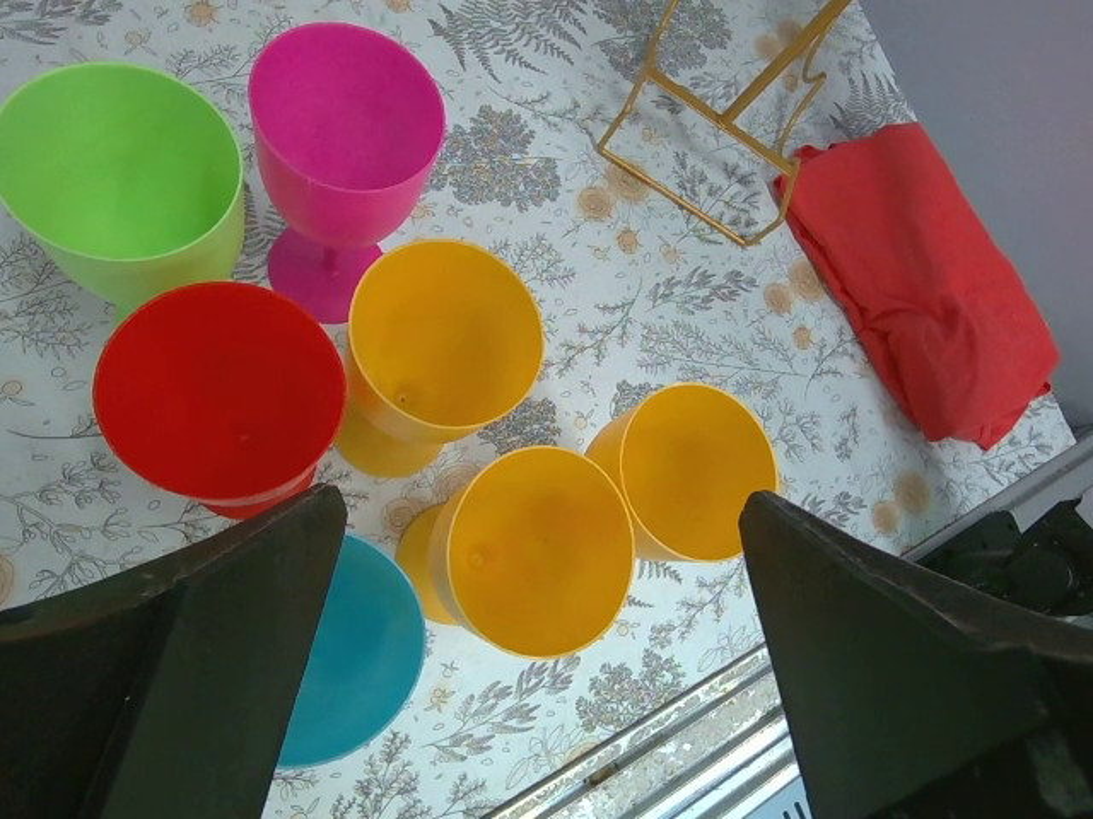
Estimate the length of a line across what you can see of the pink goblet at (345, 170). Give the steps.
Actual size ≈ 7.6 cm
Endpoints: (263, 180), (434, 161)
Apparent size = √((434 - 263)² + (180 - 161)²) = 172 px
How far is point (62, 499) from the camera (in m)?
0.35
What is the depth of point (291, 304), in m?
0.25
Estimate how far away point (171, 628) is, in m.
0.08
